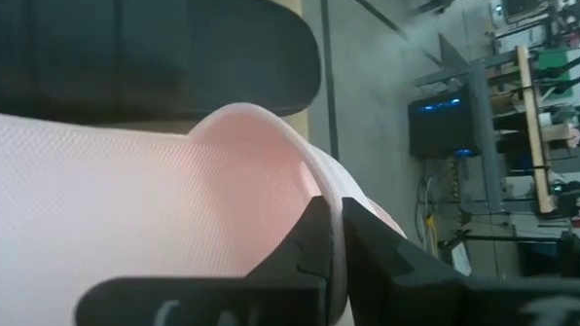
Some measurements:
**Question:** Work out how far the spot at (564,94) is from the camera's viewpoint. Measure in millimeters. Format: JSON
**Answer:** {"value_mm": 2678}

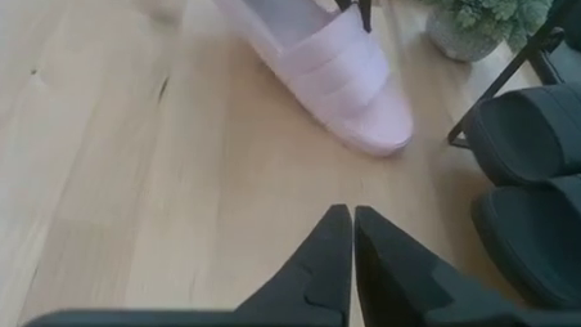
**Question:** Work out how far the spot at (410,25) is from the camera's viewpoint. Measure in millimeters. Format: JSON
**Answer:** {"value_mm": 538}

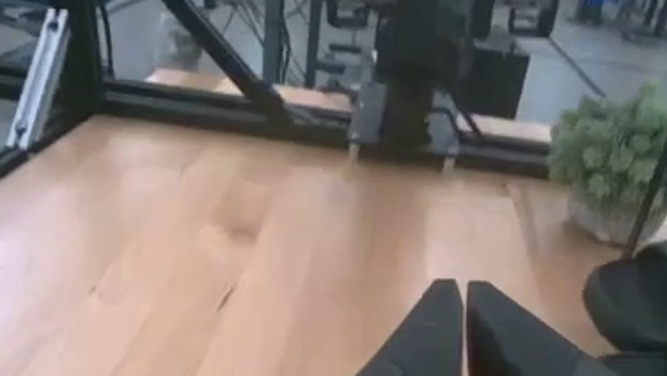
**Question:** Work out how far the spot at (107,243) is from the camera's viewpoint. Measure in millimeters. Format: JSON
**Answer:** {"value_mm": 474}

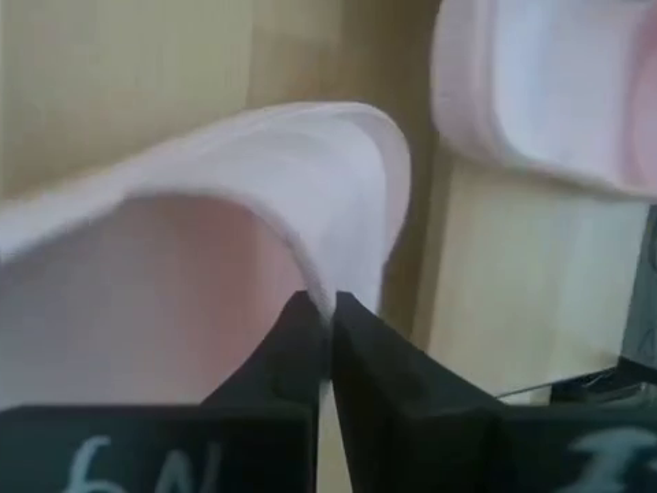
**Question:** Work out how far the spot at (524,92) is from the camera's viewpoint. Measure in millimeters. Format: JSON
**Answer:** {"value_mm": 169}

